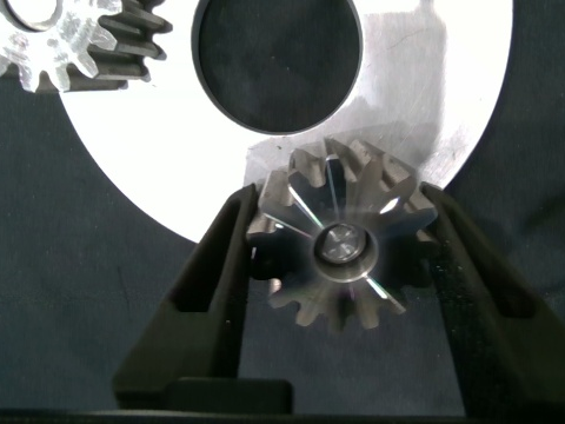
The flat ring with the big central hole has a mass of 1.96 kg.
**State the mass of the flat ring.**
1.96 kg

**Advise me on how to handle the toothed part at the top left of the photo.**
Grip opposite sides firmly, avoiding damage to the teeth

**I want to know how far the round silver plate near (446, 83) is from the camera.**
approximately 114 millimeters

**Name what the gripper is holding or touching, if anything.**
A metal gear

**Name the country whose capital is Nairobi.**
Kenya

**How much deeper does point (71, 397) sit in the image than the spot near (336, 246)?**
approximately 74 millimeters

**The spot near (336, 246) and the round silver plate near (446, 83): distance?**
approximately 63 millimeters

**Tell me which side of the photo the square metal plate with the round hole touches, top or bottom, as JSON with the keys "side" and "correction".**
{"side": "top", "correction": "The metal plate is round, not square."}

